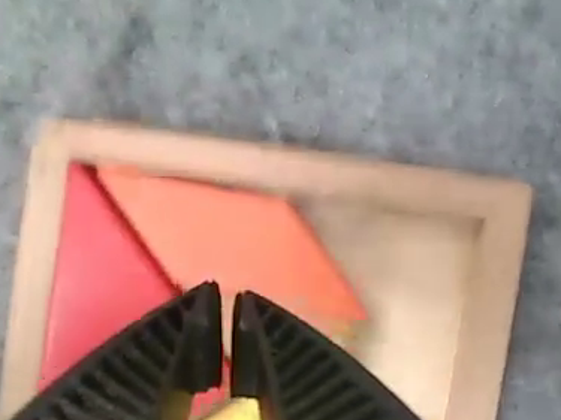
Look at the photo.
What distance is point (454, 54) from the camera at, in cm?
17.4 centimetres
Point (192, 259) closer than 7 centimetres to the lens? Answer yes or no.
no
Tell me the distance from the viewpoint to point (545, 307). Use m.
0.177 metres
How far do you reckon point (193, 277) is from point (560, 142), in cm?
9.9 centimetres
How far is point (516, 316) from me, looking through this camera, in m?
0.177 metres
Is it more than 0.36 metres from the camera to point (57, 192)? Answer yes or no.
no
